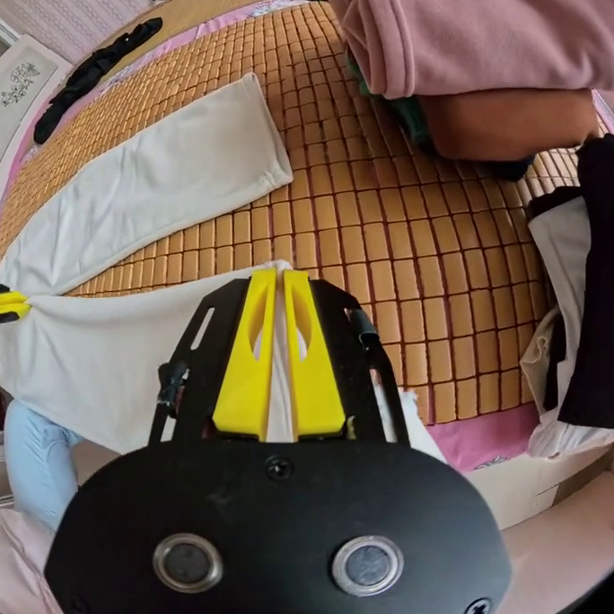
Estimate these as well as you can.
the point at (380, 252) depth (centimetres) = 21.0
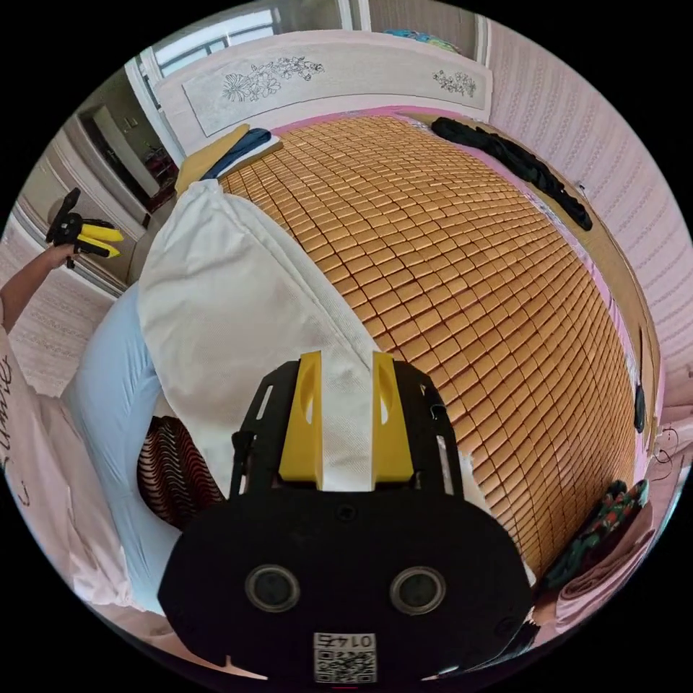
the point at (273, 520) depth (centimetres) = 4.1
